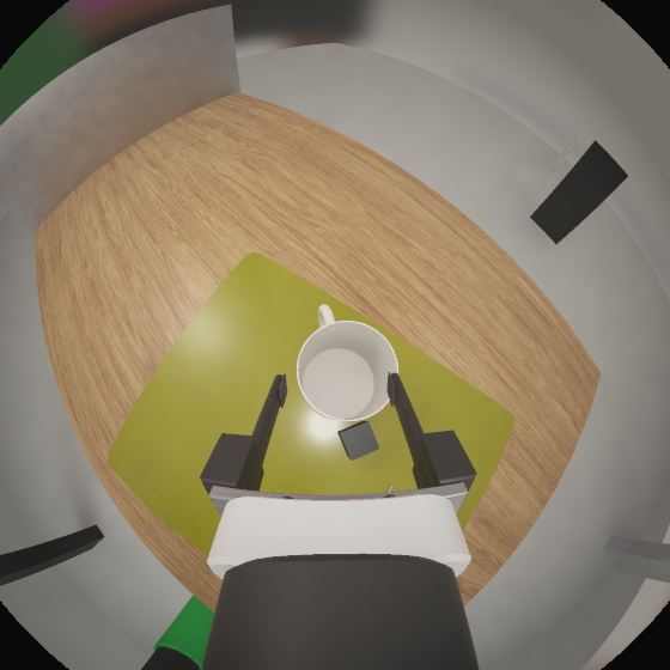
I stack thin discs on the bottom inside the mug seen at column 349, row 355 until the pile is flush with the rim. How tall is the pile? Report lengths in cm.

9.1cm.

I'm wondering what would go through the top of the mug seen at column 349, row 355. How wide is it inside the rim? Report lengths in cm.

8.7cm.

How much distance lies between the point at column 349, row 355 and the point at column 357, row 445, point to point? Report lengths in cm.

11.0cm.

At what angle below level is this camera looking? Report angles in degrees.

71 deg.

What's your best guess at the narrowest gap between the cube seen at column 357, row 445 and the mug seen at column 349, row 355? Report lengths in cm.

0.8cm.

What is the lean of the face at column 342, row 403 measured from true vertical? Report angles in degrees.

90 deg.

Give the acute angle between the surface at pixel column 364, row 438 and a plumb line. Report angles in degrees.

90 deg.

